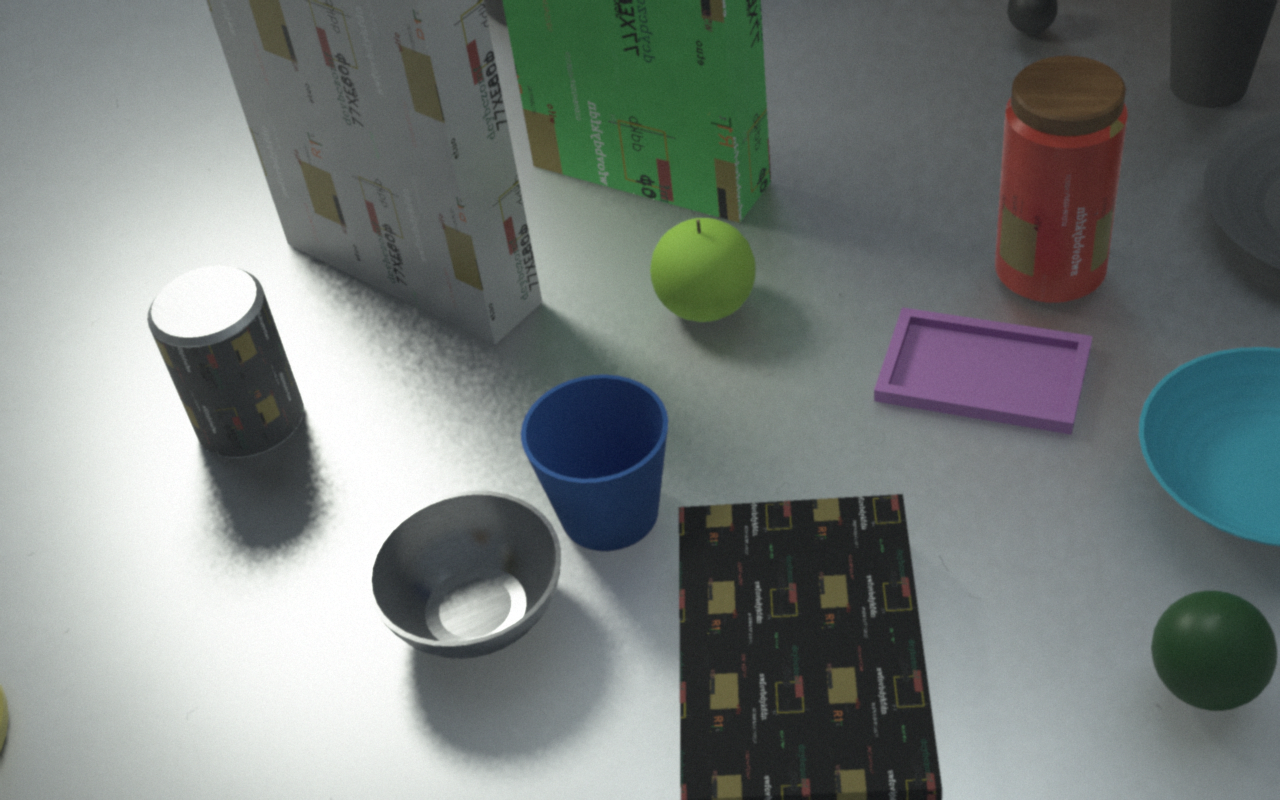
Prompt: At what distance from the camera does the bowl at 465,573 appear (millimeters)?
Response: 983 millimetres

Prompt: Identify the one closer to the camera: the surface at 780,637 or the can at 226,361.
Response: the surface at 780,637

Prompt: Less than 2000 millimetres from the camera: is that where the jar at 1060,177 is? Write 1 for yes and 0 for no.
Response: 1

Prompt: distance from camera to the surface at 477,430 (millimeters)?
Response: 1073 millimetres

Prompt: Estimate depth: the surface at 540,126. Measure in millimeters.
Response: 1231 millimetres

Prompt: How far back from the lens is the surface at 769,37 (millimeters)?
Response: 1359 millimetres

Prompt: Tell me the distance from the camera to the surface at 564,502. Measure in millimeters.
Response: 953 millimetres

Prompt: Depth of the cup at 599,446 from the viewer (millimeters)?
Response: 1014 millimetres

